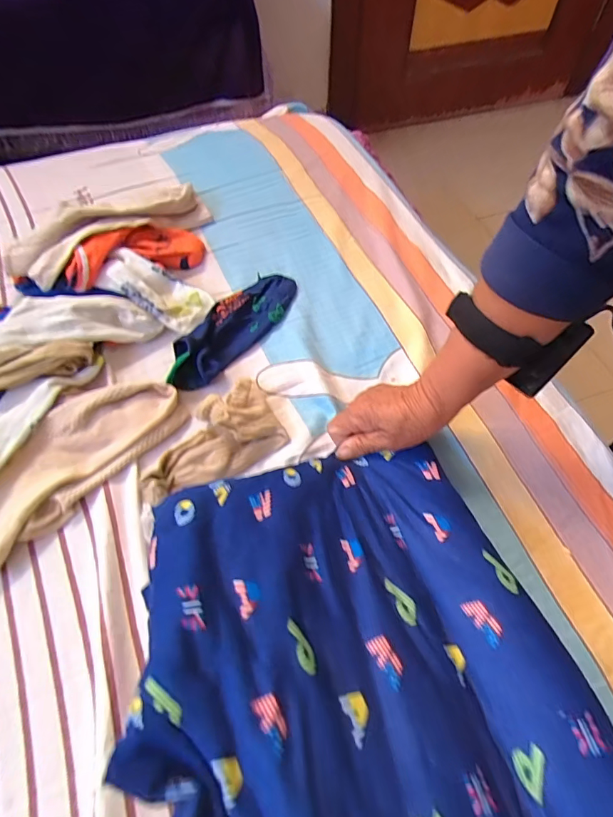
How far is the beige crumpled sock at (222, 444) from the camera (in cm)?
39.7
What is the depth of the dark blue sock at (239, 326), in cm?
47.1
